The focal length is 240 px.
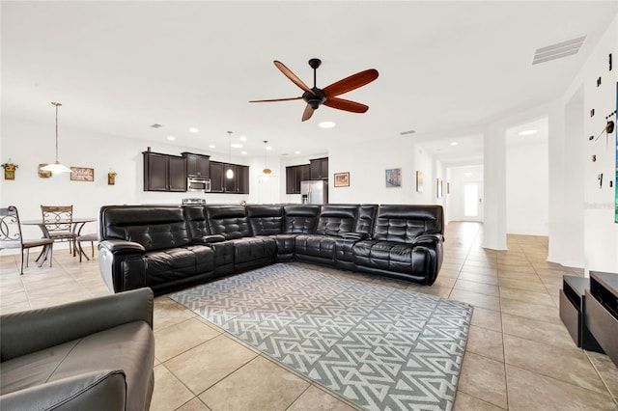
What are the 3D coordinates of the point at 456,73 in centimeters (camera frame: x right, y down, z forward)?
(193, -173, 317)

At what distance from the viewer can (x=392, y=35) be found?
2393mm

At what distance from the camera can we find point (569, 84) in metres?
3.55

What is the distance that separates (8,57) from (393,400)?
4.91 m

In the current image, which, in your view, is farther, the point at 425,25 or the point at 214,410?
the point at 425,25

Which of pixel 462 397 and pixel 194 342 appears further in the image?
pixel 194 342

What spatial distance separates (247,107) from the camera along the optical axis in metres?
4.25

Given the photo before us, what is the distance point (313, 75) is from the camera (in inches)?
124

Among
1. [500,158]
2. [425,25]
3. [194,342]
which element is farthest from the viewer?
[500,158]

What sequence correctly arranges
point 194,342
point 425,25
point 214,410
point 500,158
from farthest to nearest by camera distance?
point 500,158, point 425,25, point 194,342, point 214,410

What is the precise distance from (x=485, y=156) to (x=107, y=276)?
6879 millimetres

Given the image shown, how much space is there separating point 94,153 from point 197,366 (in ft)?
21.1

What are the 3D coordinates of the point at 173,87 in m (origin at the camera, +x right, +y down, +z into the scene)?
(-1.96, -1.71, 3.49)

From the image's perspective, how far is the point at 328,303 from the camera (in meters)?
2.51

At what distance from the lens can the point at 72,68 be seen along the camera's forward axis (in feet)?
9.64

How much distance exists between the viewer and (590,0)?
6.61 ft

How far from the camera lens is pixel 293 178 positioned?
9.24 m

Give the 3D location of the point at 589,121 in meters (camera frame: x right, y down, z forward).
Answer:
(3.34, -1.01, 2.88)

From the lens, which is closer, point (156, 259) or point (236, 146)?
point (156, 259)

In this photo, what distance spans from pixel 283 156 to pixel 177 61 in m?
6.41

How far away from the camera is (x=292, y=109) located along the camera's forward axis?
4371 millimetres

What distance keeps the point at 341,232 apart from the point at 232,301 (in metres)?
2.22

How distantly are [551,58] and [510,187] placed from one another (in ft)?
18.5
